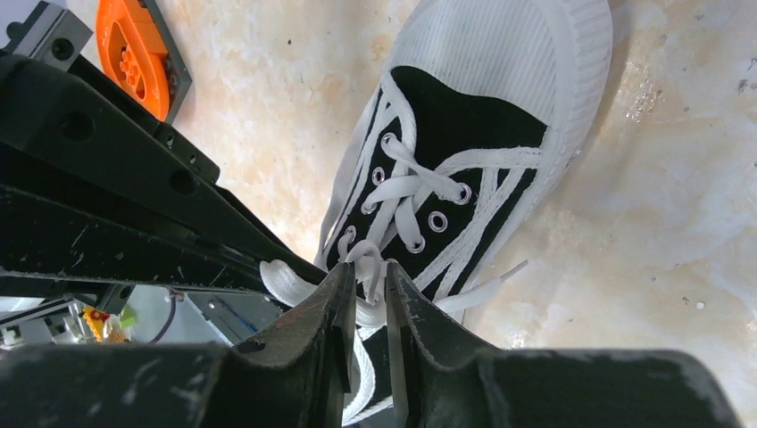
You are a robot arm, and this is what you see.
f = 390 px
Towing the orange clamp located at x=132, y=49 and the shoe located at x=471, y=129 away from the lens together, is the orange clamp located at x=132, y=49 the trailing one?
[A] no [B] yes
A
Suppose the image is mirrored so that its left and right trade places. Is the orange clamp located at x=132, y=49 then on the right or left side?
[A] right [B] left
A
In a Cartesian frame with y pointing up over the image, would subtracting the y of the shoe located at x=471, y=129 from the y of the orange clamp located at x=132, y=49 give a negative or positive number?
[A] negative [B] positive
B
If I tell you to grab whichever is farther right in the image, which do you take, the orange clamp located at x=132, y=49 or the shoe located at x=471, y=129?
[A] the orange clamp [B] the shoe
B
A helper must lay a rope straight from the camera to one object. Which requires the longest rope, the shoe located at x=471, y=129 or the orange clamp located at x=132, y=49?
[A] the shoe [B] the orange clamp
B
